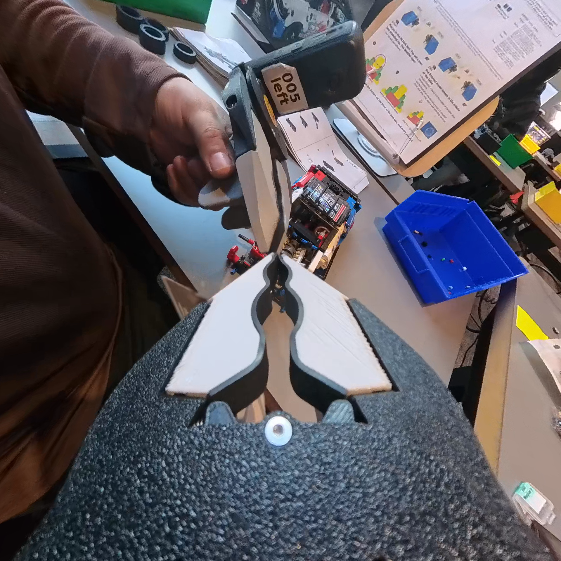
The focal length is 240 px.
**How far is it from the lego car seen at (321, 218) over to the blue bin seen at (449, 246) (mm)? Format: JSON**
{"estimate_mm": 511}

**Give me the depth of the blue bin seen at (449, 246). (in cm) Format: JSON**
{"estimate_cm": 64.4}

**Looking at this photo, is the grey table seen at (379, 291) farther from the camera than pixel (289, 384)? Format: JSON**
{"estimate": true}

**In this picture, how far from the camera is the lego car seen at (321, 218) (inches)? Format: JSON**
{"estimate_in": 13.1}

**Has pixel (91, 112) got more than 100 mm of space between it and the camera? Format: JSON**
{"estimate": true}

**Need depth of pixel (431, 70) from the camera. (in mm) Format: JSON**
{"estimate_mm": 527}

